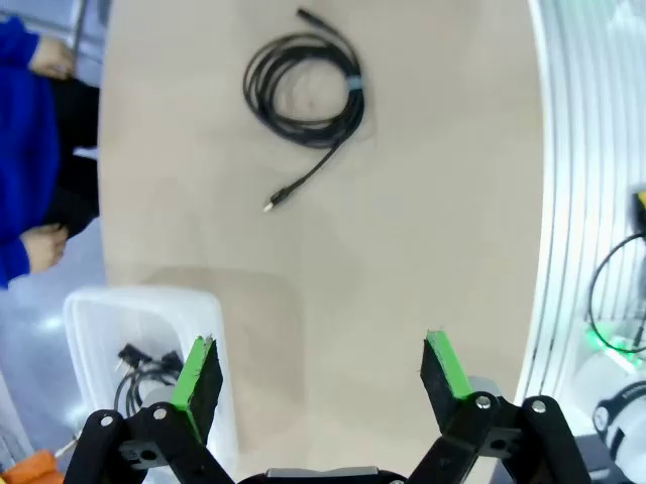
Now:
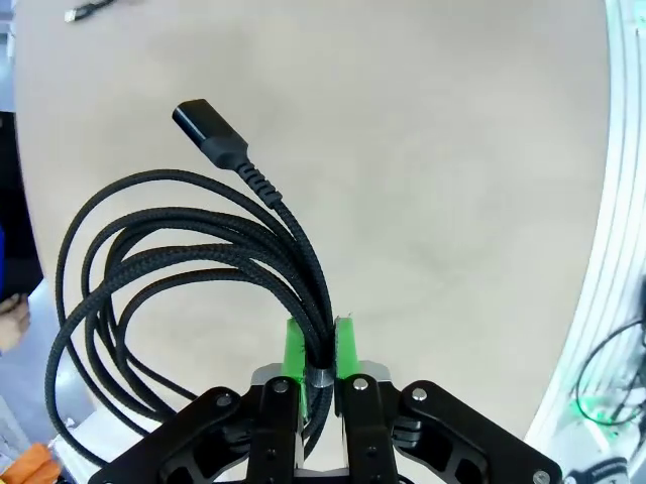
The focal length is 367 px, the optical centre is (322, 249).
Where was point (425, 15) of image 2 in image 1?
out of view
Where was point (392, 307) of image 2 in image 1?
[385, 142]
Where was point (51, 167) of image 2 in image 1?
[130, 69]
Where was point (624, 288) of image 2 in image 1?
[615, 199]
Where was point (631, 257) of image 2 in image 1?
[614, 167]
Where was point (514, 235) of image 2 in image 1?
[473, 83]
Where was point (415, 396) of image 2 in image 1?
on the gripper
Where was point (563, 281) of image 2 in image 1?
[526, 123]
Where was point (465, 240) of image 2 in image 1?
[435, 87]
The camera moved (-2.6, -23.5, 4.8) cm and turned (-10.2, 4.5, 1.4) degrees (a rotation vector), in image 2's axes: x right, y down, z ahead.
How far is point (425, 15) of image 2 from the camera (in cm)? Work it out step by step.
Match in image 1: out of view, so can't triangulate
Depth ≈ 22.5 cm
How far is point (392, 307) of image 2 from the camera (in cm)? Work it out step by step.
Match in image 1: (385, 142)
Lens distortion: small
With the camera's turn undone = (385, 142) rotated by (10.2, -4.5, -1.4) degrees = (355, 67)
Parallax in y = 67 - 307 = -240 px
Pixels from centre = 67 - 249 = -182 px
Depth = (focal length × move down - pixels from centre × move ahead) / parallax = (367 × (-23.5) - (-182) × 4.8) / (-240) = (-8624.5 - (-873.6)) / (-240) = -7750.9 / (-240) = 32.3 cm
